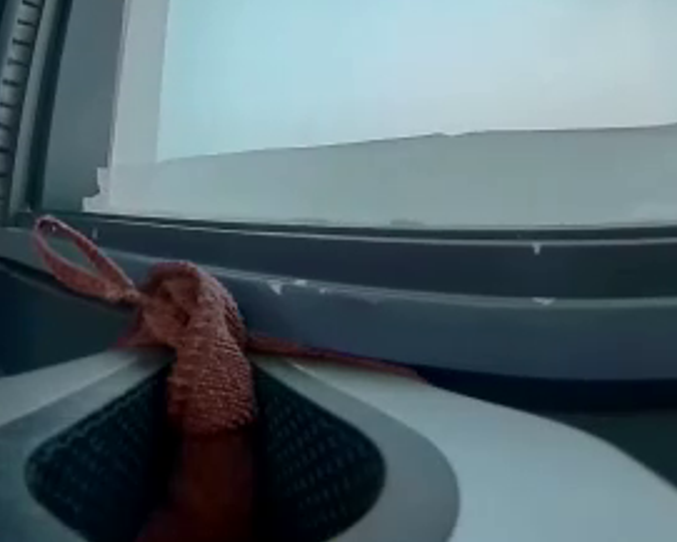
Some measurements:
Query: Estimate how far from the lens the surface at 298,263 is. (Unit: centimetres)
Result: 11 centimetres
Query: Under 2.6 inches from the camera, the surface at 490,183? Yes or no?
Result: No
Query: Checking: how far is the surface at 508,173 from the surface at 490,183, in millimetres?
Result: 8 millimetres
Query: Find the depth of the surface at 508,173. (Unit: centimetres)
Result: 15 centimetres
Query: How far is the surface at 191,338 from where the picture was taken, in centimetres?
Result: 9 centimetres
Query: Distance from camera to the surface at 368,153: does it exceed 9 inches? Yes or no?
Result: No
